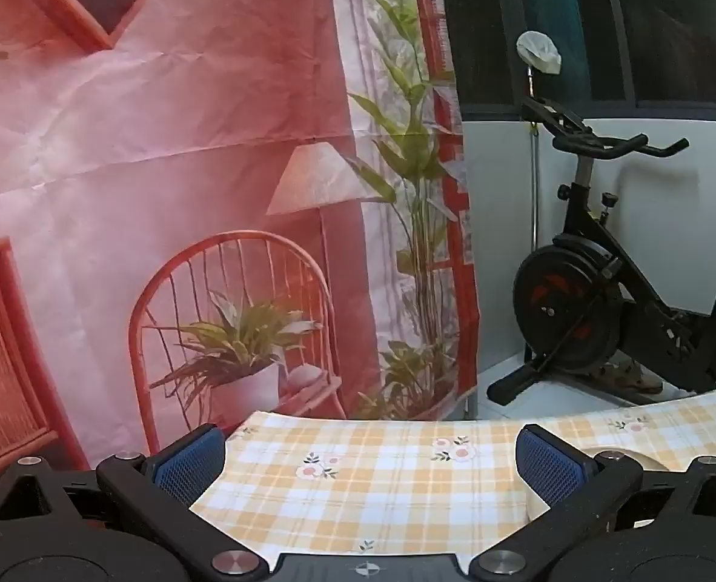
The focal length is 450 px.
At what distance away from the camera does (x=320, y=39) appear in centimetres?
78.8

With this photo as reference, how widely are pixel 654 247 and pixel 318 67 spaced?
1.309 meters

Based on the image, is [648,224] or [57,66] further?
[648,224]

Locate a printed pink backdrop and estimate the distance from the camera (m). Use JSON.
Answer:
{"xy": [136, 154], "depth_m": 0.596}

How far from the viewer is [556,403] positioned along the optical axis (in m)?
1.485

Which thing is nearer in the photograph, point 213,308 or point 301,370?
point 213,308

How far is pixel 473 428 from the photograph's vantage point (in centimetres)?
64.5

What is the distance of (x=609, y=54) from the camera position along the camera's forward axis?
4.740ft

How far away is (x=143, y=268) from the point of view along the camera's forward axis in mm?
631

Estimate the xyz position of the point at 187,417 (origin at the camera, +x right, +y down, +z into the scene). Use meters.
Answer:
(-0.291, 0.210, 0.709)

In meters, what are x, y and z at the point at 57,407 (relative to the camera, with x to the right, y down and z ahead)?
(-0.446, 0.163, 0.545)

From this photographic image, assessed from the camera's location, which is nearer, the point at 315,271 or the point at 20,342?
the point at 20,342

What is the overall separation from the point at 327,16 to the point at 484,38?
1.218 m

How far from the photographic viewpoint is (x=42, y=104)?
480mm

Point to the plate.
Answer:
[646, 462]

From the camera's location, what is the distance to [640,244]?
1.428m

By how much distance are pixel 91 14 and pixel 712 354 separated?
1645 mm

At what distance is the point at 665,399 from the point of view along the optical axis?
1.321 m

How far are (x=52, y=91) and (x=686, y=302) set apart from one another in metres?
1.818
